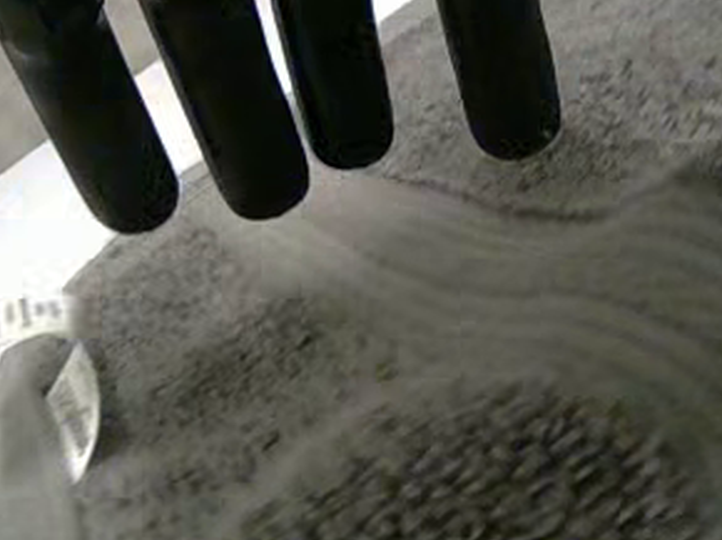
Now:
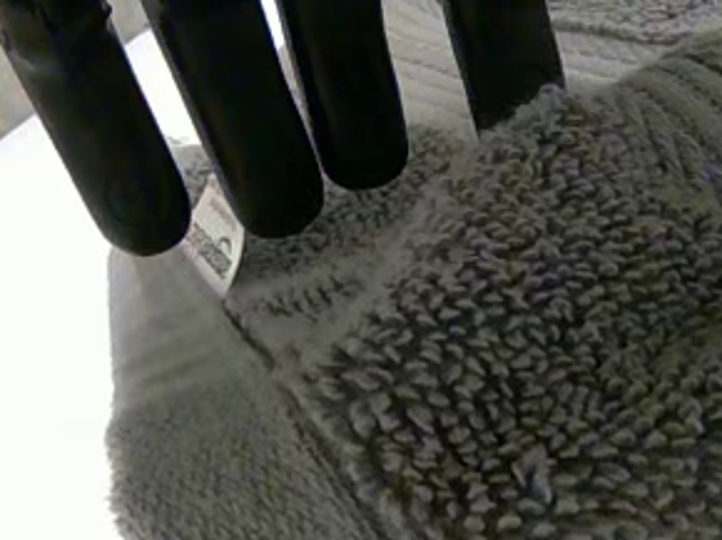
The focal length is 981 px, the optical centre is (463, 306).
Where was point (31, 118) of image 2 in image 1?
out of view
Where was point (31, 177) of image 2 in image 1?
out of view
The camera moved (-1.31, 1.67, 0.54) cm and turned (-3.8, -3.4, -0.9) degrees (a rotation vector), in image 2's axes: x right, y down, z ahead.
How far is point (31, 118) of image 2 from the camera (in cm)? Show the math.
In image 1: out of view, so can't triangulate
Depth ≈ 54.8 cm
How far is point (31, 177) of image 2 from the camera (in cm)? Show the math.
In image 1: out of view, so can't triangulate
Depth ≈ 48.2 cm
